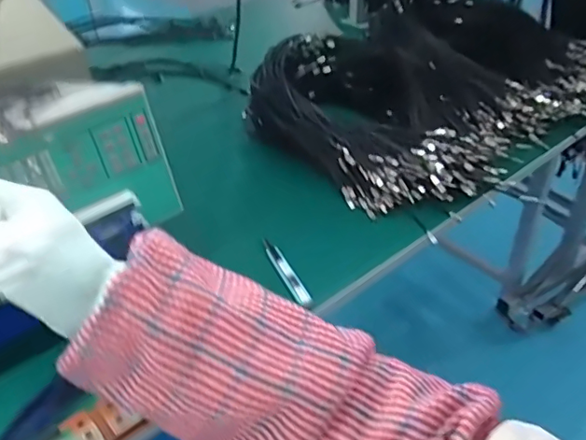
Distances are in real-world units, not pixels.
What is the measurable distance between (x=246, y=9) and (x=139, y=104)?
3.919ft

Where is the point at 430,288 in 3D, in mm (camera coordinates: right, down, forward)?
(421, 208, 1635)

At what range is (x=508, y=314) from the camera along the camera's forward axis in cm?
151.4

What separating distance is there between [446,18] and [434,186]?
528 millimetres

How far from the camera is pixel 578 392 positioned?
157.2cm

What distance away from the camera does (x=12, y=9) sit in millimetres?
1025

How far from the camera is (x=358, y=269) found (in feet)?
2.926

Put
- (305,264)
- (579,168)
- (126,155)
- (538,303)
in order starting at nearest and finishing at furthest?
(126,155), (305,264), (579,168), (538,303)

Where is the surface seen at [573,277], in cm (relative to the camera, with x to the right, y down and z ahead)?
(79.8, 16.4, 151.4)

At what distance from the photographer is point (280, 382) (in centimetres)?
29.5

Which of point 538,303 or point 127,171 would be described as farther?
point 538,303

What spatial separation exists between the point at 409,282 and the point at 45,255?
1457mm

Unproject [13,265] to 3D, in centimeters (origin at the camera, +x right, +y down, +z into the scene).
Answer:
(-14.9, 2.4, 29.1)

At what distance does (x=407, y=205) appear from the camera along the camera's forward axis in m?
0.839

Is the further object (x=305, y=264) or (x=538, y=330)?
(x=538, y=330)

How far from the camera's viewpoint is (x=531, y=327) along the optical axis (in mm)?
1533

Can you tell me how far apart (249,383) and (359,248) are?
1.960ft

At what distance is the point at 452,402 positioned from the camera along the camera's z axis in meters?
0.312

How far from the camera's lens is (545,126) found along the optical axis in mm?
1011

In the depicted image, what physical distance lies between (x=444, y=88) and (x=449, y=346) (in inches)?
34.86

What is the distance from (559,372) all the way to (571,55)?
3.114 feet

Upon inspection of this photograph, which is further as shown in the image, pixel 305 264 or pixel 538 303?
pixel 538 303

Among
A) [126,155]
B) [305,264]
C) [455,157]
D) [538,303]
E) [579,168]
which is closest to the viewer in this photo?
[126,155]
